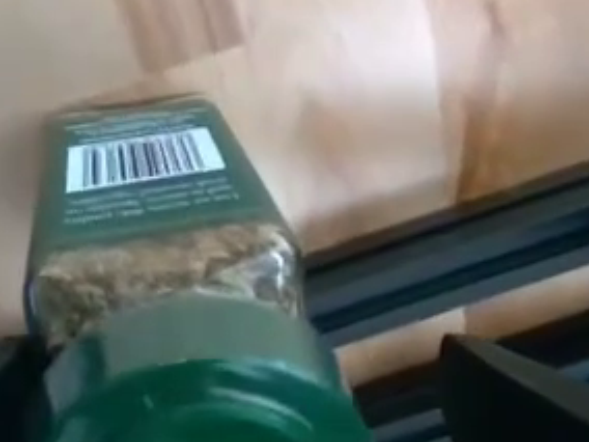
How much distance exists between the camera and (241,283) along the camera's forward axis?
95mm

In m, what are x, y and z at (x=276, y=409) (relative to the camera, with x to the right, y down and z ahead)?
(-0.002, 0.022, 0.078)

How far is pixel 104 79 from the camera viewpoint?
6.41 inches

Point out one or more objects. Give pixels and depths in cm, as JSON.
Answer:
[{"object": "green-lidded spice jar", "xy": [185, 345], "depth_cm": 7.7}]

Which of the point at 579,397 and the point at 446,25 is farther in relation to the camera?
the point at 446,25

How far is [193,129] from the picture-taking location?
0.143 m

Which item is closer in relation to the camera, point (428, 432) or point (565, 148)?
point (565, 148)

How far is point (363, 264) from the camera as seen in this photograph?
0.196 m

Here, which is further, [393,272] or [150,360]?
[393,272]

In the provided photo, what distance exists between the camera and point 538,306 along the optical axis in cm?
22.6

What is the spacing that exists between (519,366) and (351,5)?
4.16 inches

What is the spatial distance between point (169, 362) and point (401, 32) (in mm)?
128

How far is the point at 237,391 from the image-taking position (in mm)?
76

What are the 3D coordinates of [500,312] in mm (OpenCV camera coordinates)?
(64, 29, 223)

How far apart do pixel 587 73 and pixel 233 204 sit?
0.434ft

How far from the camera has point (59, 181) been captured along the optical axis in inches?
4.83

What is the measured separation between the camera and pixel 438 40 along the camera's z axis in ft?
0.600

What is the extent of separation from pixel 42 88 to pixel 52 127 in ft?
0.034
